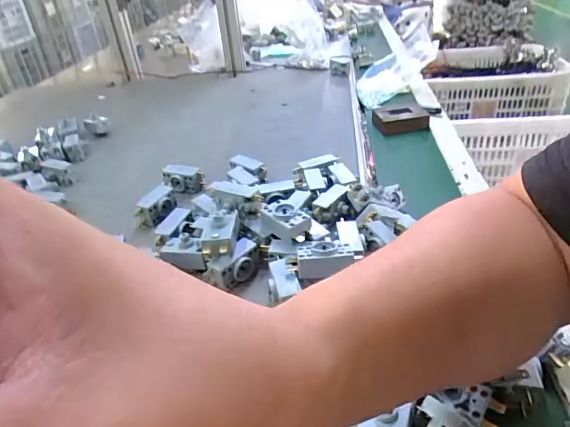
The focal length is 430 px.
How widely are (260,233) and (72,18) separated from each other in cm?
256.1

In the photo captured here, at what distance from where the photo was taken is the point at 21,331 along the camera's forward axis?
6.5cm

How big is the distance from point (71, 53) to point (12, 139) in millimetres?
1882

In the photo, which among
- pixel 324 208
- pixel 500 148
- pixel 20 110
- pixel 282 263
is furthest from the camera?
pixel 500 148

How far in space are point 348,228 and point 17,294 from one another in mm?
359

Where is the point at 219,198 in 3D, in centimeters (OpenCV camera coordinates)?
(-6.6, -1.6, 44.0)

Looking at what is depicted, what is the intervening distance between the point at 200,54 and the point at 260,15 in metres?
0.270

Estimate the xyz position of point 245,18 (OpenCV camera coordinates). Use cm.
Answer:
(-10.4, -51.3, 113.4)

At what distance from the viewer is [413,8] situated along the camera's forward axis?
1.633 meters

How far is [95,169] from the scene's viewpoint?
62.8 cm

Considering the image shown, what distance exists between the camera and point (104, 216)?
20.69 inches

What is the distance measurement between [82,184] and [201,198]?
0.209 m

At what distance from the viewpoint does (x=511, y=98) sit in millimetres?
1312

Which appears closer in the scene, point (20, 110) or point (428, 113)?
point (428, 113)

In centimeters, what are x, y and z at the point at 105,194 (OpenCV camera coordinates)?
(-23.4, -2.4, 56.5)

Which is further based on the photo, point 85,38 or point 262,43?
point 85,38

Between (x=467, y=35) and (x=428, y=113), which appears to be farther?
(x=467, y=35)

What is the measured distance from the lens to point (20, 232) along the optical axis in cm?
7.3

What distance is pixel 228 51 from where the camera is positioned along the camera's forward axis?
0.963 metres

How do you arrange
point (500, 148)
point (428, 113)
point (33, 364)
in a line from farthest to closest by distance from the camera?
point (500, 148) → point (428, 113) → point (33, 364)

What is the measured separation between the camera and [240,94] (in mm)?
806

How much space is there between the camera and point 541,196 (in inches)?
9.02

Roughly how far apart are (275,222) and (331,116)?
1.214 feet
